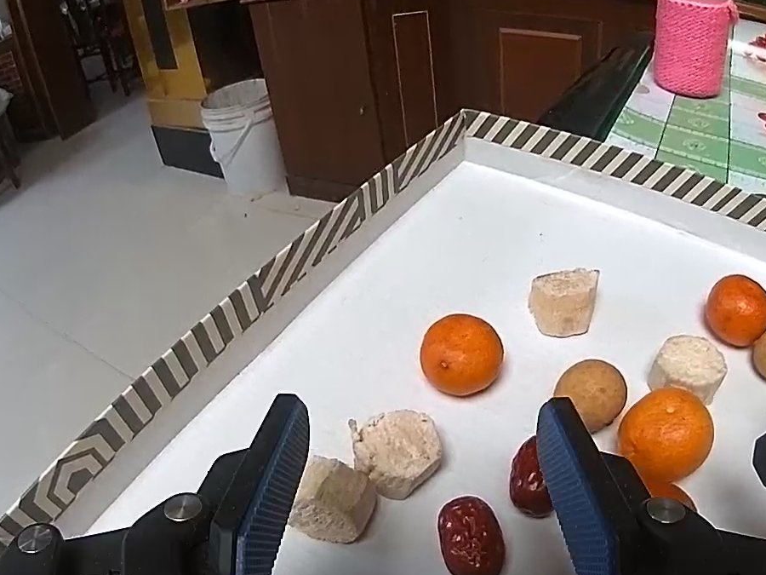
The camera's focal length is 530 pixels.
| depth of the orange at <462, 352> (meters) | 0.186 |
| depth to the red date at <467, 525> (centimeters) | 14.4 |
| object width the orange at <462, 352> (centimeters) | 3.0 |
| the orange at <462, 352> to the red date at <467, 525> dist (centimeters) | 6.3 |
